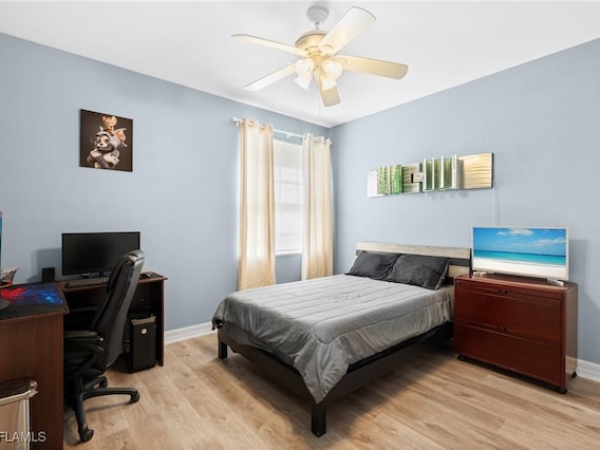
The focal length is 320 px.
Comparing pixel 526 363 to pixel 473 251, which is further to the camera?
pixel 473 251

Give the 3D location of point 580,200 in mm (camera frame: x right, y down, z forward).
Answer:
(2394, -211, 2618)

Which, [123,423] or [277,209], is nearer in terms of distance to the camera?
[123,423]

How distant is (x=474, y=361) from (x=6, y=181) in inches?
170

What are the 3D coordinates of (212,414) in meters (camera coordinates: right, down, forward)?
(-0.58, 1.28, 2.17)

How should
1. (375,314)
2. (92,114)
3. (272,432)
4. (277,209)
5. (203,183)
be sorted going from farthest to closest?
(277,209), (203,183), (92,114), (375,314), (272,432)

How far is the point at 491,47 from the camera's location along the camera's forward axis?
2660 millimetres

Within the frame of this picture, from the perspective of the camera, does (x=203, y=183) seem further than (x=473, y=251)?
Yes

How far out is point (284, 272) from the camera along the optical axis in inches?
176

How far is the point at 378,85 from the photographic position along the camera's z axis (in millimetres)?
3433

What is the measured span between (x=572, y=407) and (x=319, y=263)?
3.10 m

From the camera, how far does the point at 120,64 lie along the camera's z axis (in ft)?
10.3

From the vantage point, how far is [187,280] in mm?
3579

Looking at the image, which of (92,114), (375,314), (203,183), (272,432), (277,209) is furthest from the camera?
(277,209)

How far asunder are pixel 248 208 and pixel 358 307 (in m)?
2.02

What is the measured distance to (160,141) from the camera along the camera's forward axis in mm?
3394

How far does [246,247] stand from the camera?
3936 millimetres

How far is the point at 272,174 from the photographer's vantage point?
4138mm

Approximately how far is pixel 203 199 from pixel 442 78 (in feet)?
9.55

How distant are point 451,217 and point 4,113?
424cm

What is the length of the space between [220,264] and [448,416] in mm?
2728

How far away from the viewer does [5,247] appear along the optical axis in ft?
8.68

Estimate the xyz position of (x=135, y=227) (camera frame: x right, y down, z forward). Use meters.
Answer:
(-1.64, 0.03, 3.25)
